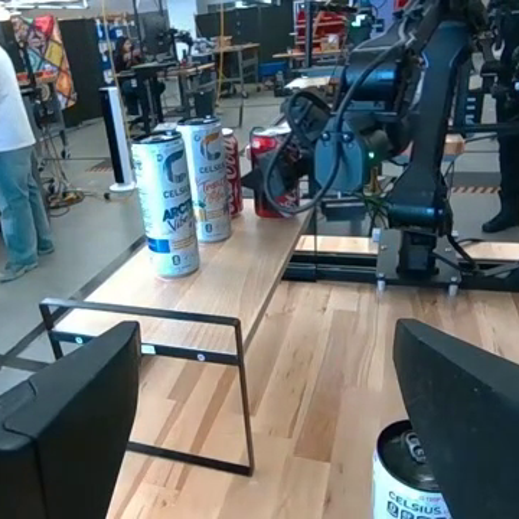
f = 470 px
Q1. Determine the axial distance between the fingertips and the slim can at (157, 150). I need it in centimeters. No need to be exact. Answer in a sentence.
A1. Depth-wise, along the approach, the slim can at (157, 150) lies in front of the fingers by 39 cm.

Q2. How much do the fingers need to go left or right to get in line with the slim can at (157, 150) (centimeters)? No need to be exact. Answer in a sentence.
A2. The lateral offset of the slim can at (157, 150) from the gripper fingertips is 8 cm to the left.

